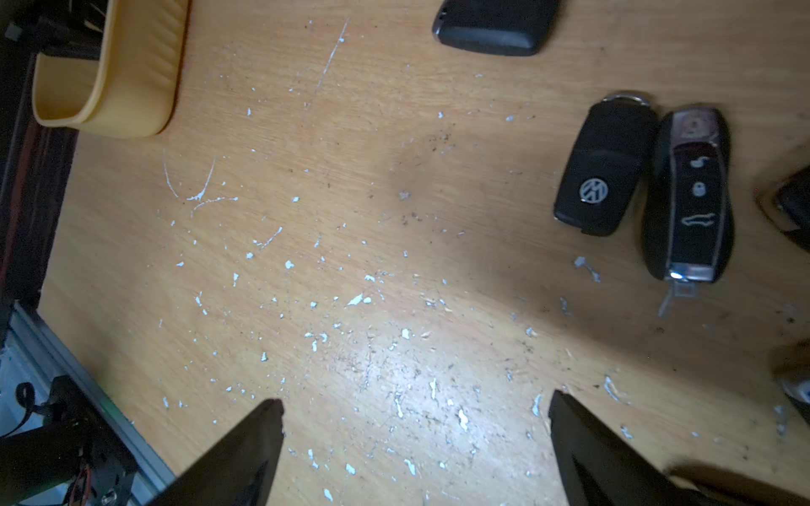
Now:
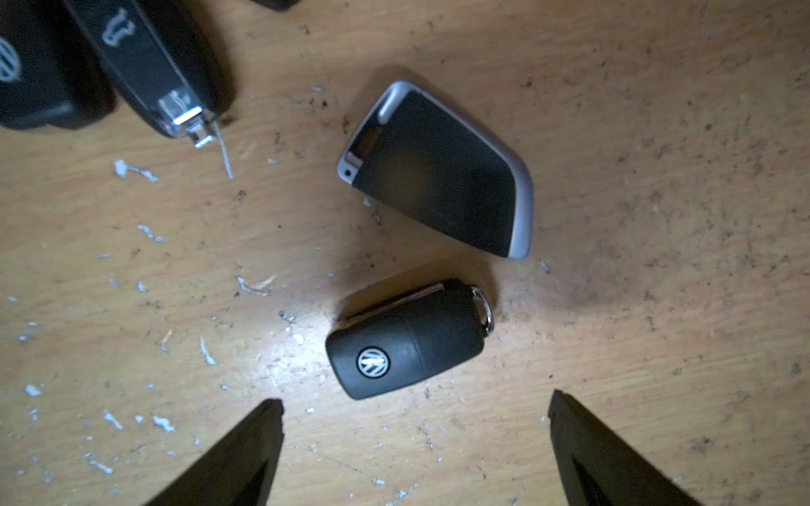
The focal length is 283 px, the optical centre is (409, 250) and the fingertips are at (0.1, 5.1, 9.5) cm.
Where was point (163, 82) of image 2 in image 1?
[695, 257]
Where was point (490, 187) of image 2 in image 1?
out of view
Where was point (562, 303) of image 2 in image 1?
out of view
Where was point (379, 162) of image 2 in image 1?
out of view
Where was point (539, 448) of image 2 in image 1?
out of view
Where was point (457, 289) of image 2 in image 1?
out of view
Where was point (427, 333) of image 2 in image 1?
out of view
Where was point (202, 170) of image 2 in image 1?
[638, 297]
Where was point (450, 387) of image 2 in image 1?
out of view
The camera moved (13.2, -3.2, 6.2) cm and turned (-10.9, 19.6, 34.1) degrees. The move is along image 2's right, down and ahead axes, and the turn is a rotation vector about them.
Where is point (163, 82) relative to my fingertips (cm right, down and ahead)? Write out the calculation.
In image 1: (695, 257)
Lens distortion: small
With the camera's turn undone = (695, 257) rotated by (10.9, -19.6, -34.1) degrees = (510, 98)
Parallax in x = 510 - 163 = 347 px
Pixels from centre = 510 - 409 = 101 px
Depth = (focal length × move right - pixels from centre × move ahead) / parallax = (283 × 13.2 - 101 × 6.2) / 347 = (3735.6 - 626.2) / 347 = 3109.4 / 347 = 9.0 cm
Right of the camera ≈ -7.8 cm
Down from the camera ≈ -5.0 cm
Offset = (right, down, depth) - fingertips = (-7.8, -5.0, 9.0) - (0.1, 5.1, 9.5) = (-7.9, -10.1, -0.5) cm
Is that point where the fingertips would close? no
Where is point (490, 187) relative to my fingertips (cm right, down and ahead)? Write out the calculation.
In image 1: out of view, so can't triangulate
Depth by eye ≈ 10.0 cm
Right of the camera = (x - centre x) × depth / focal length = (490 - 409) × 10.0 / 283 = 2.9 cm
Down from the camera = (y - centre y) × depth / focal length = (187 - 250) × 10.0 / 283 = -2.2 cm
Offset = (right, down, depth) - fingertips = (2.9, -2.2, 10.0) - (0.1, 5.1, 9.5) = (2.8, -7.3, 0.5) cm
Is that point where the fingertips would close? no
